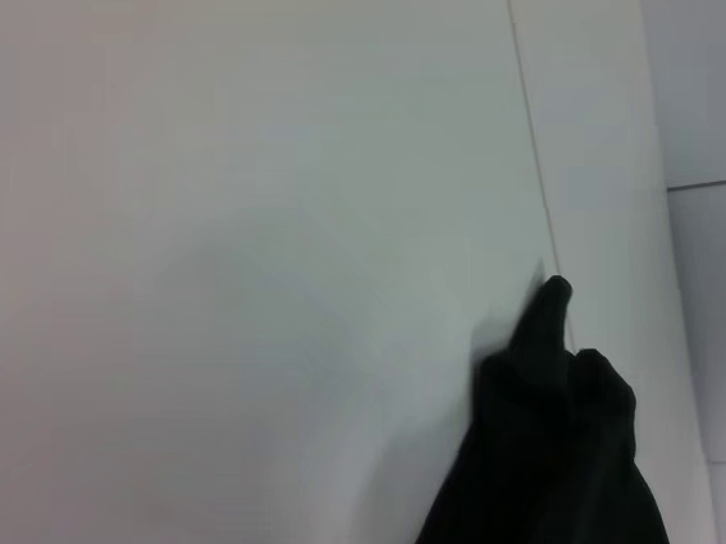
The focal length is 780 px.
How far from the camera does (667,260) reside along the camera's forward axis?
86.4cm

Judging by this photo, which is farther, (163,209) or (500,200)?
(500,200)

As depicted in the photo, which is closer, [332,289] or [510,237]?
[332,289]

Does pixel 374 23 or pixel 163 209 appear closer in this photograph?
pixel 163 209

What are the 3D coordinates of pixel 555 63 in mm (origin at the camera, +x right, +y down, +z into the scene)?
(106, -115, 432)

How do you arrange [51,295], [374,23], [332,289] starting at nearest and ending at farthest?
[51,295] → [332,289] → [374,23]

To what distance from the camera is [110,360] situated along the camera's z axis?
0.387 feet

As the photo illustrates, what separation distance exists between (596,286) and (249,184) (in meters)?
0.366

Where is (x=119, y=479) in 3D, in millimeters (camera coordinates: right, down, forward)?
(-36, 31, 117)

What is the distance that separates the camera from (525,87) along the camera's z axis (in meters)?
0.371

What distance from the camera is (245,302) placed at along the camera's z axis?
150 mm

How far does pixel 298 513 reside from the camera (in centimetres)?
16.1

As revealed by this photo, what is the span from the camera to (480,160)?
298mm

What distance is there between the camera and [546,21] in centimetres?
42.1

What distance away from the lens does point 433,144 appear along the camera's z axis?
0.830ft

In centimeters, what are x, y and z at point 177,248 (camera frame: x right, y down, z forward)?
(-3.2, -0.4, 13.4)

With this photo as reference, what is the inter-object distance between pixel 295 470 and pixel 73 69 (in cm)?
8.8

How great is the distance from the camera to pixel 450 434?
0.795 feet

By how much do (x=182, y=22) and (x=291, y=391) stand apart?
0.245ft

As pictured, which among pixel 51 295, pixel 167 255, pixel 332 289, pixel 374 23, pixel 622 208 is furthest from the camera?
pixel 622 208

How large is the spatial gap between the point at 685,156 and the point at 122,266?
0.893m

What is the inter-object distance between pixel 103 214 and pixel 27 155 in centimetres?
1.5

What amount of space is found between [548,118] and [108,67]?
0.318 meters
